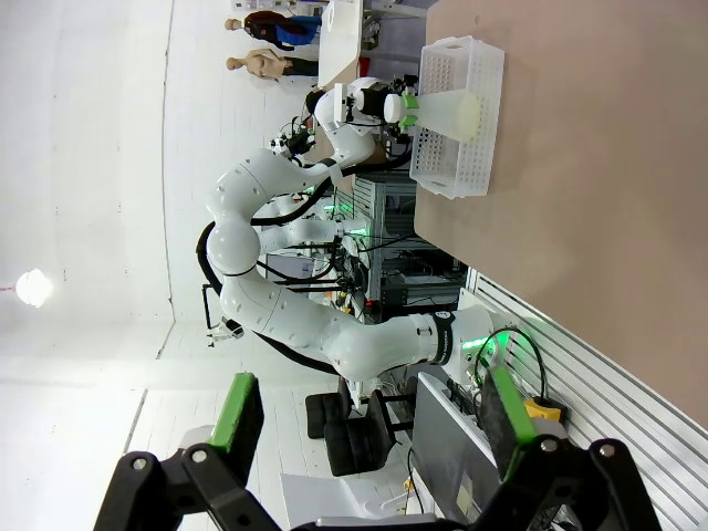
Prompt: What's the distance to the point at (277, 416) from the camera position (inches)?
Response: 134.5 in

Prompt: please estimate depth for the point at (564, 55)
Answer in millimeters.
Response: 455 mm

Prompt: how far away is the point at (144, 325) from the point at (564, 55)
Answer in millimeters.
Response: 5312 mm

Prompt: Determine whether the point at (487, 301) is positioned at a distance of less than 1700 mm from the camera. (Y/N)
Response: Y

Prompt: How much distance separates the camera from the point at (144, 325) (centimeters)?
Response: 469.2 cm

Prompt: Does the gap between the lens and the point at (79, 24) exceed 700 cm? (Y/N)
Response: N

